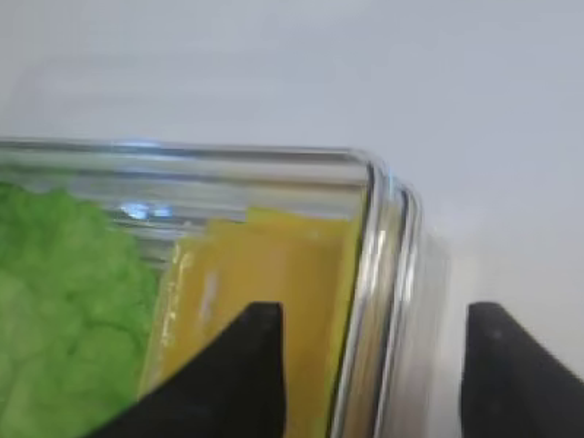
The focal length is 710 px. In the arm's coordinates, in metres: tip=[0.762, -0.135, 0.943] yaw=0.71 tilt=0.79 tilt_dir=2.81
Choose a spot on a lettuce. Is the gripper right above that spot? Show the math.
Lettuce: at (28, 295)
Spot straight below the gripper: (525, 380)
Offset right in the image ~ -0.164 m
Offset up in the image ~ 0.030 m
Image right, in the arm's axes = (cos(yaw), sin(yaw)) = (cos(0.71), sin(0.71)) = (0.758, 0.652)
Image up, in the arm's axes = (-sin(yaw), cos(yaw)) = (-0.652, 0.758)
Move = offset right * image right + offset up * image up = -0.164 * (0.758, 0.652) + 0.030 * (-0.652, 0.758) = (-0.144, -0.084) m
Goal = tip + move = (0.762, -0.135) + (-0.144, -0.084) = (0.618, -0.219) m
Length of the move = sqrt((-0.144)**2 + (-0.084)**2) = 0.167 m
Lined up (within 0.02 m)? 0.167 >= 0.02, so no
